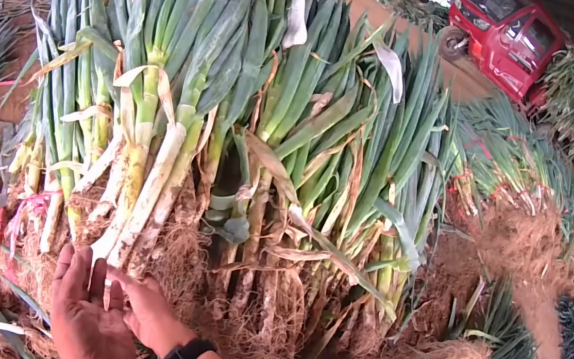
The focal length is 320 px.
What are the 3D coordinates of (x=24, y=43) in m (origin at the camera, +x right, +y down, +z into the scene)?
(-1.101, -0.674, 0.953)

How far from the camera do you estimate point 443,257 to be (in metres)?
1.273

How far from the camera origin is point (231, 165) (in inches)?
23.29

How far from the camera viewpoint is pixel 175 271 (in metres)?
0.467

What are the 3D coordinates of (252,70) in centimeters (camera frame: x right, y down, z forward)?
(-5.8, -20.7, 57.4)

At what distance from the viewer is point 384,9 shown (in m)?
3.577

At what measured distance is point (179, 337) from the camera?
0.312 metres

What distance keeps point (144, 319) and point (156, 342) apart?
0.034 m

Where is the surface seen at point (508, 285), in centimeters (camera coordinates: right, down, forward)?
(129.1, 51.2, 138.6)

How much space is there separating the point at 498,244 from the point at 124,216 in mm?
1790

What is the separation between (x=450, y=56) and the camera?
3336 millimetres

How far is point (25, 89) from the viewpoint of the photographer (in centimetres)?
89.4

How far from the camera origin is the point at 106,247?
0.393 metres

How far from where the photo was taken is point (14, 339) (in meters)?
0.429
